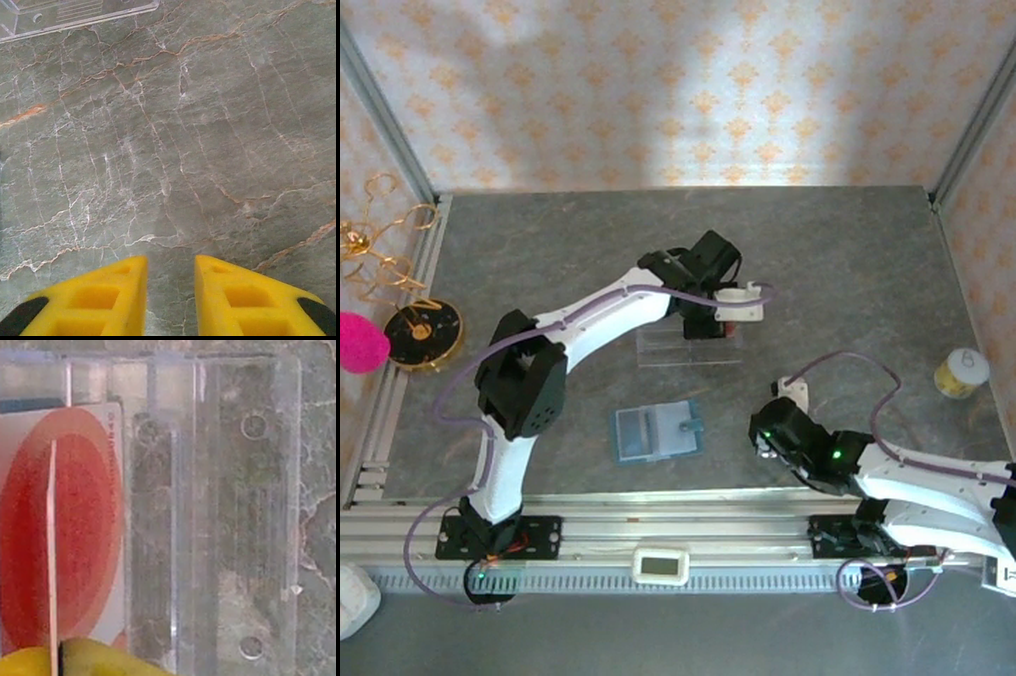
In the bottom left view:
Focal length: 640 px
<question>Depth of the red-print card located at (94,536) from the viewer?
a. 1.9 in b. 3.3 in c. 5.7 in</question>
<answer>c</answer>
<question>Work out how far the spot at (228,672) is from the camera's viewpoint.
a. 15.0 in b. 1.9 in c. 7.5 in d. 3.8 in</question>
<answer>c</answer>
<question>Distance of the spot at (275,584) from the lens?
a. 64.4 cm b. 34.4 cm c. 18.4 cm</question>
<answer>c</answer>
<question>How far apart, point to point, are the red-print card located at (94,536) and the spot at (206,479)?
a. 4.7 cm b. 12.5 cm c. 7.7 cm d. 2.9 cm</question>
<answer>a</answer>
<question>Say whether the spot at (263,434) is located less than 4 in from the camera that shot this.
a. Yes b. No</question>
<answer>b</answer>
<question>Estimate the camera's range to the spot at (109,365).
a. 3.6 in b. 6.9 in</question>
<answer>b</answer>
